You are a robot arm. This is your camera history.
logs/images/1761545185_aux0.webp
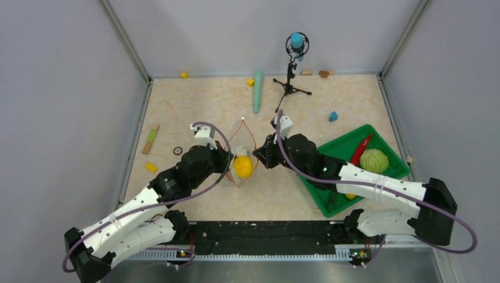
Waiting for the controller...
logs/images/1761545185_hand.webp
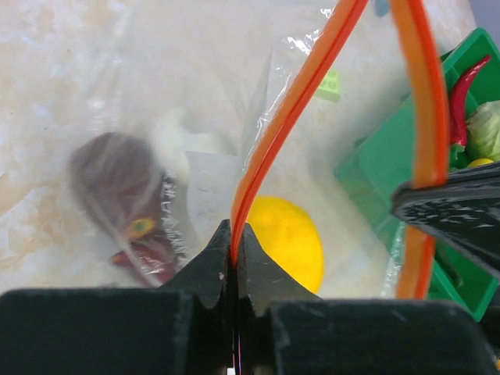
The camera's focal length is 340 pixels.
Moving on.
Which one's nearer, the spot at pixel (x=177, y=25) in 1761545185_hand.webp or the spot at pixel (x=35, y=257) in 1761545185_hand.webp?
spot at pixel (x=35, y=257) in 1761545185_hand.webp
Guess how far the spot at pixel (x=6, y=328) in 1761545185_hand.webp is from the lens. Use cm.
3.1
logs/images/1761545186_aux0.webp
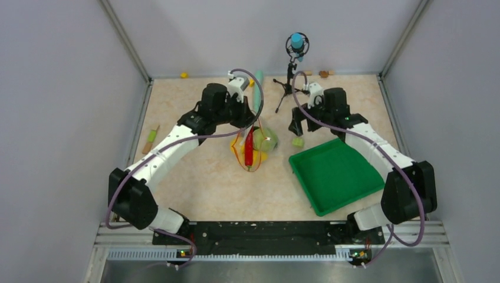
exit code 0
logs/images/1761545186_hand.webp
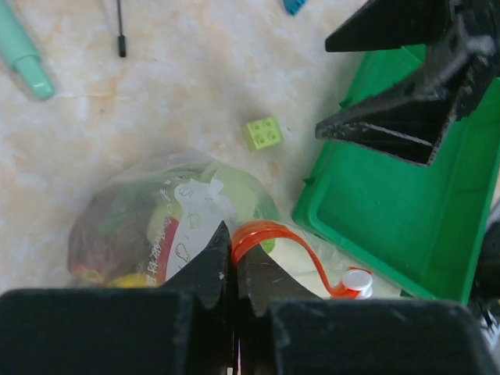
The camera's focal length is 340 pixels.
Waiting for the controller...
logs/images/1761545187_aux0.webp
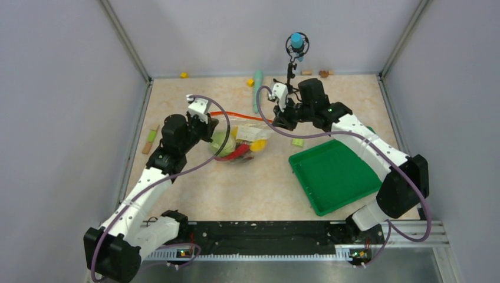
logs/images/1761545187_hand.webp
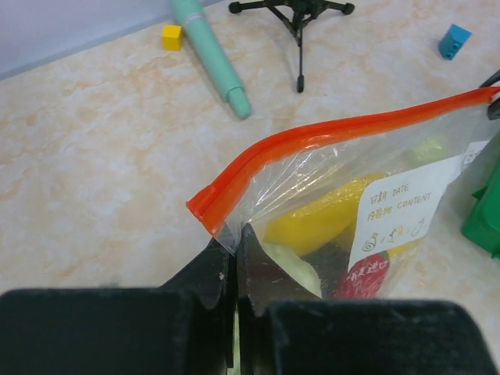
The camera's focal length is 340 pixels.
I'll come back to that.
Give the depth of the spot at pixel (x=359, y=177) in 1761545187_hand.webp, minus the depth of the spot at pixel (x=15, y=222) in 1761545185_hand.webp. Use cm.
-8.9
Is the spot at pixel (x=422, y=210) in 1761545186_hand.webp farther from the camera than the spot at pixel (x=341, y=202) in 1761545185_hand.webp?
yes
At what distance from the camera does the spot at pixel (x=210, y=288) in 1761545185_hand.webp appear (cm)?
7.7
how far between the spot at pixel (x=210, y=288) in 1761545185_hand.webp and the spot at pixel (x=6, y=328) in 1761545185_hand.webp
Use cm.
4.9
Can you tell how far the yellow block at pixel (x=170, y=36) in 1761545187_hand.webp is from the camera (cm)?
48.0
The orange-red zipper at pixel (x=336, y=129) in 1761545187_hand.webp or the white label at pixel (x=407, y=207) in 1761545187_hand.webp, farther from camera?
white label
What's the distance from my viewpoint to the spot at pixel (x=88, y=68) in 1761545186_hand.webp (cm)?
34.8
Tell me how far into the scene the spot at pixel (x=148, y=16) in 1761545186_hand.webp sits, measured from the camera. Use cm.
38.4
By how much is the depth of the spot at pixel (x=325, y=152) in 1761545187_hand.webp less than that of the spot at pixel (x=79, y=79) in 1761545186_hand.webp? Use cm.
19.0
